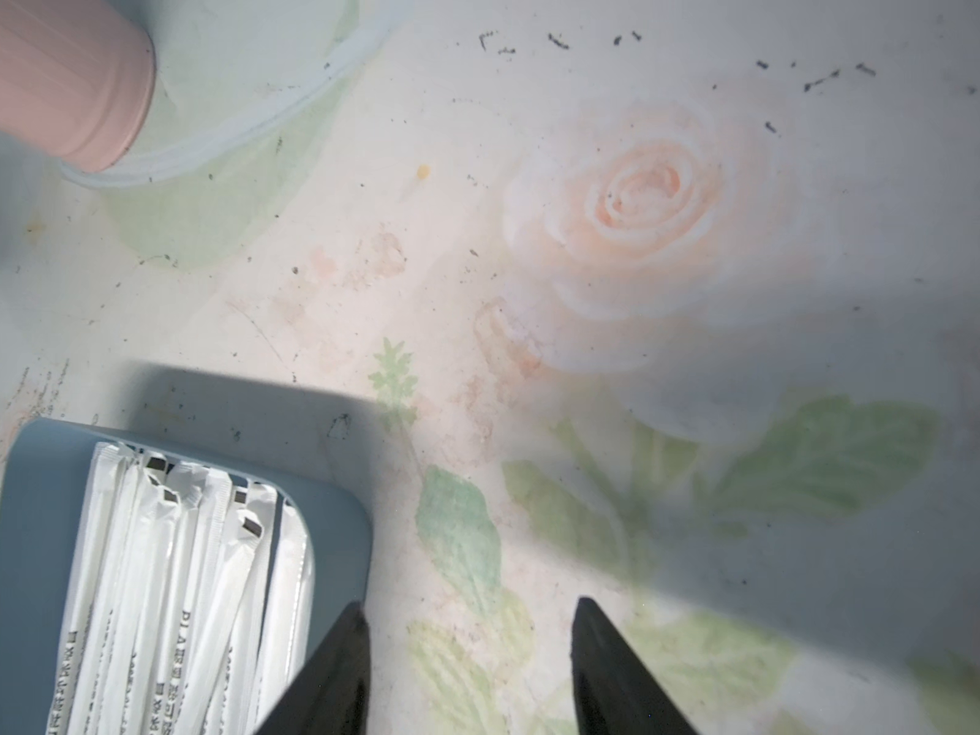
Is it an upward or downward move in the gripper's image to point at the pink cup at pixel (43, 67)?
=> Direction: up.
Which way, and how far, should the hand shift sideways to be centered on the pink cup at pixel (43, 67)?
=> Something like 21.4 cm to the left.
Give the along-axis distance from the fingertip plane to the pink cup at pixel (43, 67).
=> Roughly 19.0 cm.
